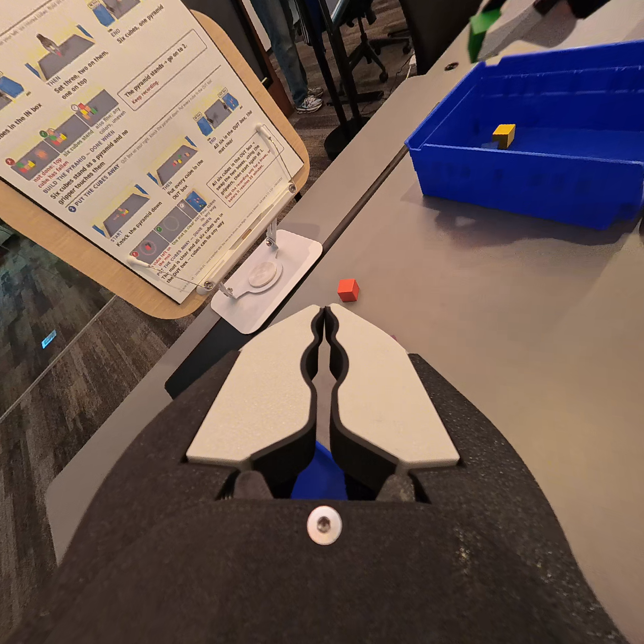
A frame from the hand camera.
| pixel <328, 390> depth | 40 cm. |
| deeper object, pixel <358, 585> vs pixel <152, 360> | Pixel <152, 360>. |
| estimated 3D distance, pixel <588, 184> to pixel <358, 585> | 44 cm. |
| pixel <501, 248> distance from viewpoint | 40 cm. |
| est. distance pixel <501, 248> to pixel <288, 15> | 296 cm. |
